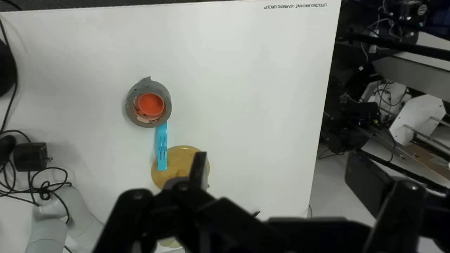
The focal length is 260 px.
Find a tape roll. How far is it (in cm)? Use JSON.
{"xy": [147, 103], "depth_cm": 60.0}
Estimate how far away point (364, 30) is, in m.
1.078
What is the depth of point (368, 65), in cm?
152.9
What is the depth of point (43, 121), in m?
0.597
